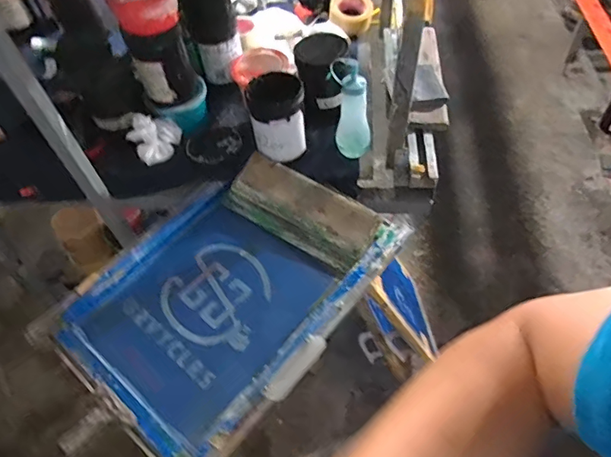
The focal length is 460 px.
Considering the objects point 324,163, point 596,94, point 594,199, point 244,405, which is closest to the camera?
point 244,405

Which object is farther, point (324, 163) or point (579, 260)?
point (579, 260)

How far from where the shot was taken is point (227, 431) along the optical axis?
27.20 inches

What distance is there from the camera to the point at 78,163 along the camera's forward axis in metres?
0.888

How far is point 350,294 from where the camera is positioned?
0.790m

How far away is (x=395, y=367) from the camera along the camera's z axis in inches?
53.90

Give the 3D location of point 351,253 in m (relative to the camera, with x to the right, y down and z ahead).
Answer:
(0.084, 0.045, 0.839)

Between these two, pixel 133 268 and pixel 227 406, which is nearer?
pixel 227 406

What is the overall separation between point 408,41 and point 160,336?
635mm

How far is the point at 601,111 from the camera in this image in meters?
1.827

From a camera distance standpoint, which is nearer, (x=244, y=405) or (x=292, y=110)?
(x=244, y=405)

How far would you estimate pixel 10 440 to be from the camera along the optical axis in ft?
5.160

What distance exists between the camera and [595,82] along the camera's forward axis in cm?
222.2

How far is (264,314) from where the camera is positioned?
0.822 meters

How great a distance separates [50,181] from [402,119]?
992mm

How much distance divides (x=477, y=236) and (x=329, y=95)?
1197mm

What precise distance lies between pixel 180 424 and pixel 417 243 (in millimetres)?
1262

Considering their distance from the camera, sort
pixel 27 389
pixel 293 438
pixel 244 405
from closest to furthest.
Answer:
pixel 244 405 → pixel 293 438 → pixel 27 389

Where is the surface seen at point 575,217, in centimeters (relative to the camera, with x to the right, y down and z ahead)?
(109.4, -4.4, 183.1)

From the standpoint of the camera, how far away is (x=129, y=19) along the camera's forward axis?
817 millimetres

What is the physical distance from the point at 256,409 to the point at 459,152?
65.28 inches

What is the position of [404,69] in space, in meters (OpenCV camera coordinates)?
(0.160, -0.258, 0.739)

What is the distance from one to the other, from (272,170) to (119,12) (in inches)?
15.03
